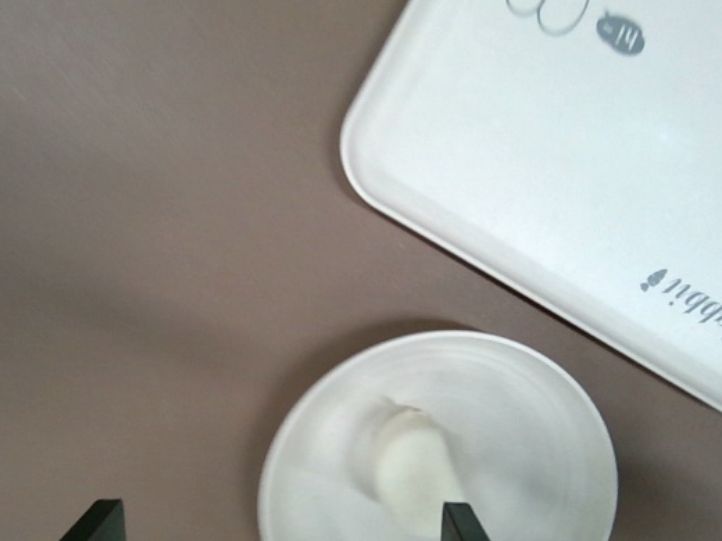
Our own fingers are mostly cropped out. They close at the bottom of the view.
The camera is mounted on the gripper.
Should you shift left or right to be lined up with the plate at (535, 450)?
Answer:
right
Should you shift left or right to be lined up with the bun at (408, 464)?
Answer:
right
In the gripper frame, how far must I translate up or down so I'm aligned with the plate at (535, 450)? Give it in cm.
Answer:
down: 2.0 cm
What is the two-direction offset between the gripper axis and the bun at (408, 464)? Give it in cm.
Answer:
right: 6.2 cm and down: 2.5 cm
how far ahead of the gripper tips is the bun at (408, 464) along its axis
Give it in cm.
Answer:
13.8 cm
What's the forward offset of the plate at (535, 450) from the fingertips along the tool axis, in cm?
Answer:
14.7 cm
